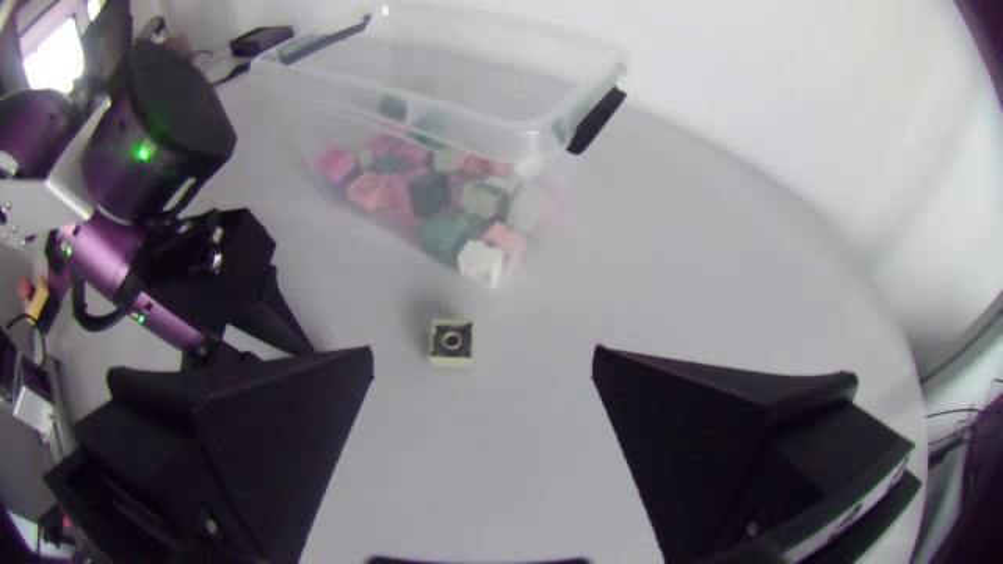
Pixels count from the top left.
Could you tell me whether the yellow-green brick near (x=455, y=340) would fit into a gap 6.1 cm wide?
yes
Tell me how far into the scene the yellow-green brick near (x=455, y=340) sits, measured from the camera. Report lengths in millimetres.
About 259 mm.
